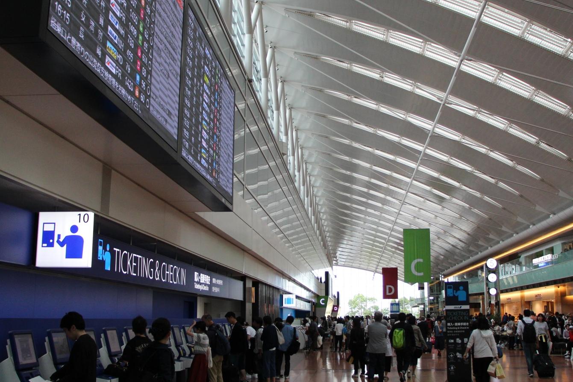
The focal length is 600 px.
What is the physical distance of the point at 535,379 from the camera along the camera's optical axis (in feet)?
44.5

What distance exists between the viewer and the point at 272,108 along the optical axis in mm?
25509

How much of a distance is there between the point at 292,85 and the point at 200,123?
1958 cm

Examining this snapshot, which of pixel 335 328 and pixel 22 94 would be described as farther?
pixel 335 328

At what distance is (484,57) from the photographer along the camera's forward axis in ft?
60.0

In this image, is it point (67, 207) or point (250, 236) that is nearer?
point (67, 207)

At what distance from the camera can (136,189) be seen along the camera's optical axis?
880 centimetres

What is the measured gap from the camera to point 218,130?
31.4 ft

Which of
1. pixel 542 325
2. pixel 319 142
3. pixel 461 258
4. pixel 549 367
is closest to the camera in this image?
pixel 549 367

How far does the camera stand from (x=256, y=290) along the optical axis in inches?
828

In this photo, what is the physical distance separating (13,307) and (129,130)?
9.50ft

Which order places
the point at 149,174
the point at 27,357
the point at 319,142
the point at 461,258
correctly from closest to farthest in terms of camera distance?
1. the point at 27,357
2. the point at 149,174
3. the point at 319,142
4. the point at 461,258

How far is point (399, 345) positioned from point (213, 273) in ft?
15.4

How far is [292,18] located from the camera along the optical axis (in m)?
20.5

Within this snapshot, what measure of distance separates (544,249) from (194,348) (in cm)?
3806

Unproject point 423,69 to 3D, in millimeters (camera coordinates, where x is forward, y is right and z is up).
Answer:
(20636, 4761, 4206)

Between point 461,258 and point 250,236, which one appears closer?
point 250,236

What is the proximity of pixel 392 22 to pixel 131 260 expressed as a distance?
1178 centimetres

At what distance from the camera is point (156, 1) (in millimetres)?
6654

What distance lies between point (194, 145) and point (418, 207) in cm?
3762

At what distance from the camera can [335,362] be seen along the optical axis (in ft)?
68.1

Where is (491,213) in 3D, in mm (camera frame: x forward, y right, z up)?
(38528, 13314, -1488)

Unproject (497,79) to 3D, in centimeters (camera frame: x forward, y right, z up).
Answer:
(2103, 750, 396)
